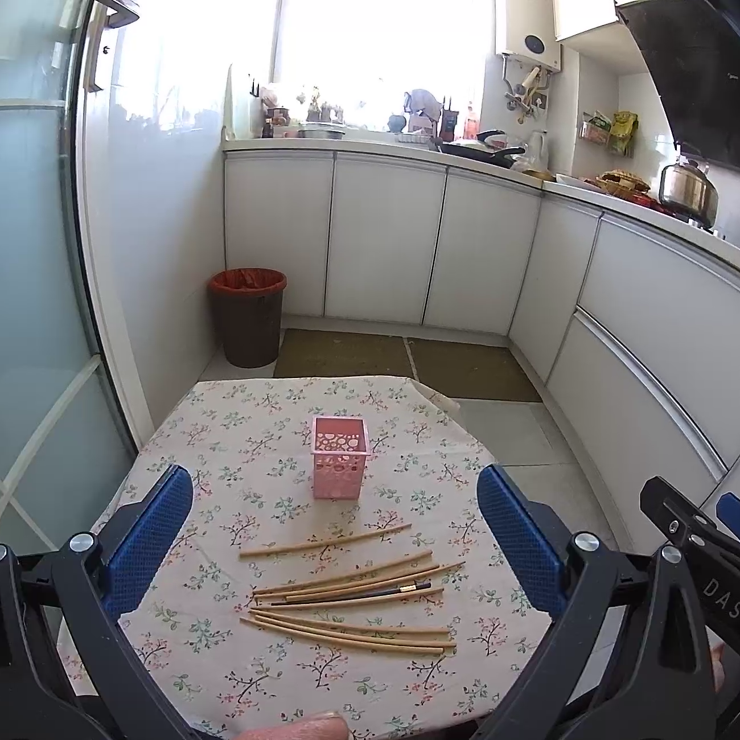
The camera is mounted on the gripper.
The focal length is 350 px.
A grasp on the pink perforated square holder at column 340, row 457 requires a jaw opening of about 7 cm.
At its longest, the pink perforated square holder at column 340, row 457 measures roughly 12 cm.
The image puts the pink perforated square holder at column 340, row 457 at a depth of 45 cm.
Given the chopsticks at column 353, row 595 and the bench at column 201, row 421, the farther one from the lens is the bench.
